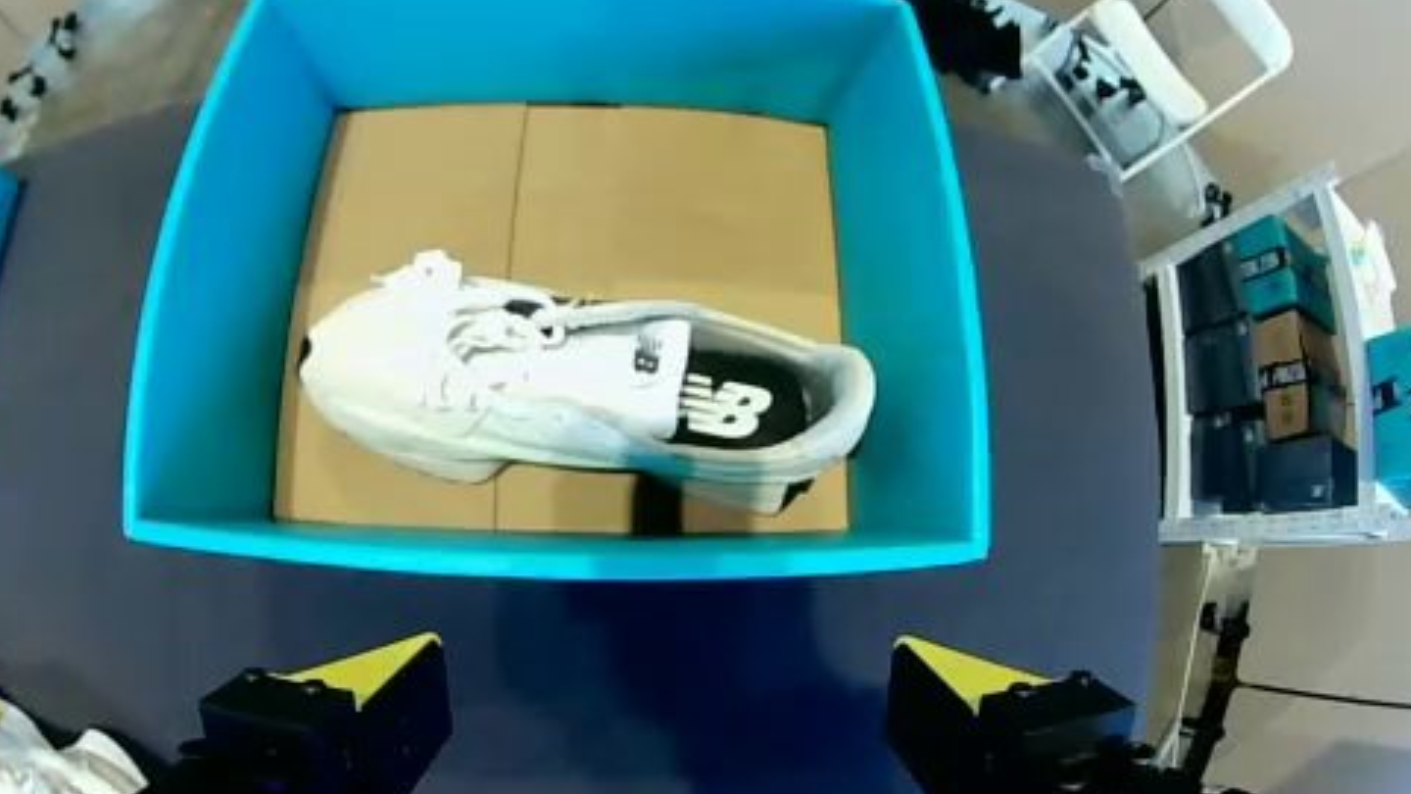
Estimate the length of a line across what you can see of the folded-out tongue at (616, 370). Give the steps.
Actual size ≈ 6.3 cm
Edge pixels: (536, 359), (679, 380)
Size in pixels = √((679 - 536)² + (380 - 359)²) = 145 px
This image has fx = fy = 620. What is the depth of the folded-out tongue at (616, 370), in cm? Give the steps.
Depth = focal length × actual size / size in pixels = 620 × 6.3 / 145 = 26.9 cm
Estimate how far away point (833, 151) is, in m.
0.391
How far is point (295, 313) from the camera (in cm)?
33.8
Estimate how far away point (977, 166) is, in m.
0.429
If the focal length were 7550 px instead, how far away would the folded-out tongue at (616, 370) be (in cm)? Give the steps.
Depth = focal length × actual size / size in pixels = 7550 × 6.3 / 145 = 328.0 cm
